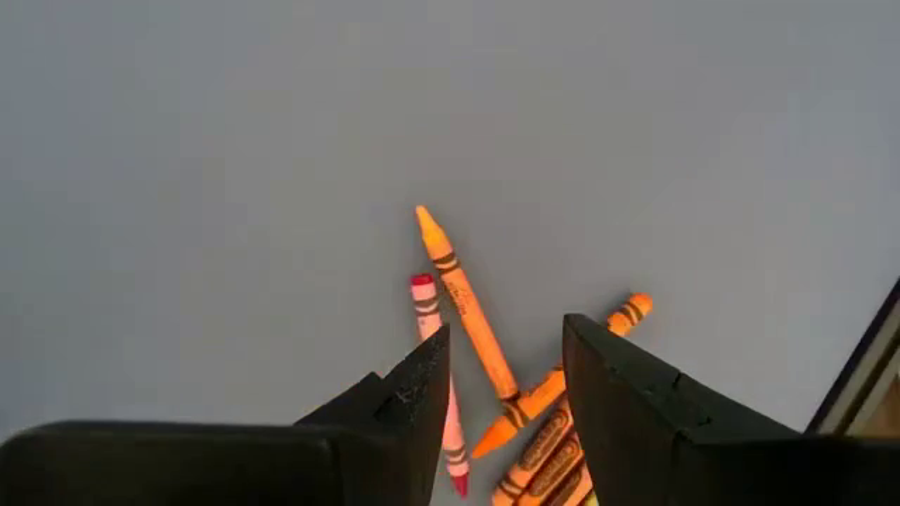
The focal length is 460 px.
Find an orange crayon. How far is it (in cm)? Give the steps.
Pixel: (439, 246)
Endpoints: (419, 207), (511, 397)
Size in pixels = sqrt((511 - 419)^2 + (397 - 207)^2) = 211 px
True size ≈ 8.7 cm
Depth = focal length * true size / size in pixels = 460 * 8.7 / 211 = 19.0 cm
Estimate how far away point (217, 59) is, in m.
0.169
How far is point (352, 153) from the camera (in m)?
0.179
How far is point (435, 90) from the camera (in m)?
0.181
